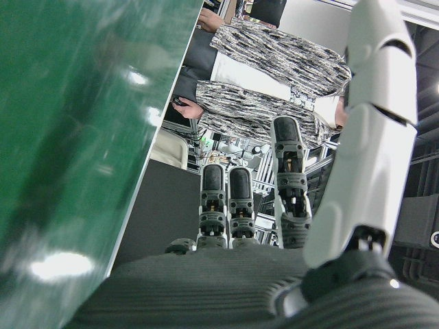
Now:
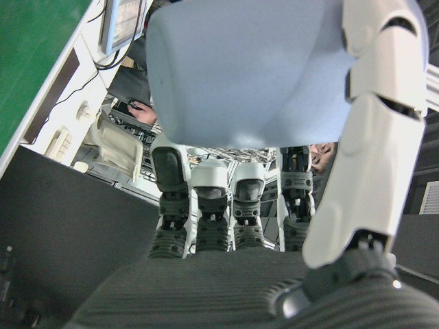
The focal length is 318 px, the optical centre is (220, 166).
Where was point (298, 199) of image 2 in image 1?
moved
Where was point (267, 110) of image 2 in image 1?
out of view
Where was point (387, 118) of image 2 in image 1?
moved
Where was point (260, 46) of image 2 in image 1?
out of view
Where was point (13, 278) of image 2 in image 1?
hidden
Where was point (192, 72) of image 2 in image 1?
out of view
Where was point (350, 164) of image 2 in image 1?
moved
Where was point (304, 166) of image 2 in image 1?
moved
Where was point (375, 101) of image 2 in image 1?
moved
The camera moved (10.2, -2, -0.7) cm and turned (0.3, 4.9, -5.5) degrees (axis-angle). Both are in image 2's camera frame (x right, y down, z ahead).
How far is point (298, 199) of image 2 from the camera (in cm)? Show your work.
In image 1: it moved, so can't triangulate
Depth ≈ 18.0 cm
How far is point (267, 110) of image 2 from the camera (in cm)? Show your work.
In image 1: out of view, so can't triangulate
Depth ≈ 12.7 cm
